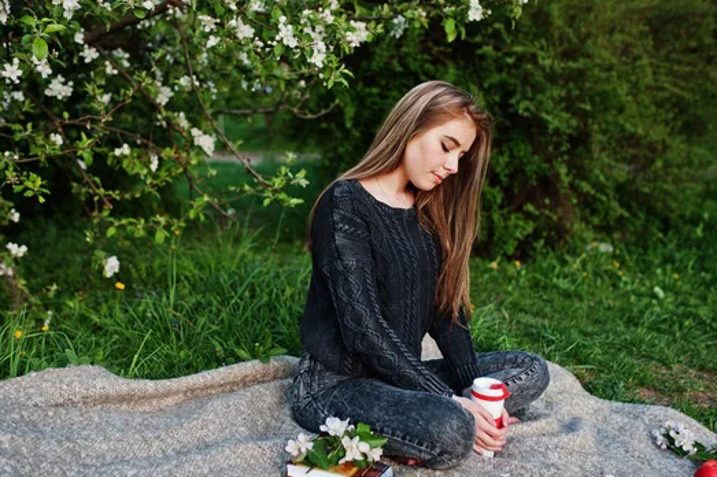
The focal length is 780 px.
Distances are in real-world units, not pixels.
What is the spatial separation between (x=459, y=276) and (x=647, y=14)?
3.91 meters

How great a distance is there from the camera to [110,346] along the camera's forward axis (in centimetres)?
347

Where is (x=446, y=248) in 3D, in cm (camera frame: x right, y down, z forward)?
(32, 4, 285)

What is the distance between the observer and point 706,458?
267 cm

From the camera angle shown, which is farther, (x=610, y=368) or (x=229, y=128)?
(x=229, y=128)

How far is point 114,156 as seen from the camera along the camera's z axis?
368 cm

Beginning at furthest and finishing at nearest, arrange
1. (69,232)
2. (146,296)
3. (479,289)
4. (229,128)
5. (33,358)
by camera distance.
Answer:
1. (229,128)
2. (69,232)
3. (479,289)
4. (146,296)
5. (33,358)

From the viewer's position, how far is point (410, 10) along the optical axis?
3428 mm

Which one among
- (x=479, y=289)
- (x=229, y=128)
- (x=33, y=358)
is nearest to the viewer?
(x=33, y=358)

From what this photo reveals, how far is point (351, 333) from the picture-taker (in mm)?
2481

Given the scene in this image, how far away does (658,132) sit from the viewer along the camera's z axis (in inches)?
223

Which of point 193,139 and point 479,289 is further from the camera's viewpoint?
point 479,289

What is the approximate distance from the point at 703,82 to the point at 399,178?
4183 mm

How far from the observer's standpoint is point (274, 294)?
12.7 ft

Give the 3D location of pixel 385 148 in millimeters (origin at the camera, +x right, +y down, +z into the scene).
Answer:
(95, -312, 2707)

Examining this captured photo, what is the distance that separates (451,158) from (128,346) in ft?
5.83

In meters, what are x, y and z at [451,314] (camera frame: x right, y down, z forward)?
(0.35, 0.28, 2.89)

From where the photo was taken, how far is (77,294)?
13.4ft

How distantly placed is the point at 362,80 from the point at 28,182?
2862mm

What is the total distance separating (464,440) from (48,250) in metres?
4.10

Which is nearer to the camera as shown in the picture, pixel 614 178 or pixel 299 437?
pixel 299 437

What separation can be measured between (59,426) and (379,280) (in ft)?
3.85

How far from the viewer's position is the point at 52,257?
536 centimetres
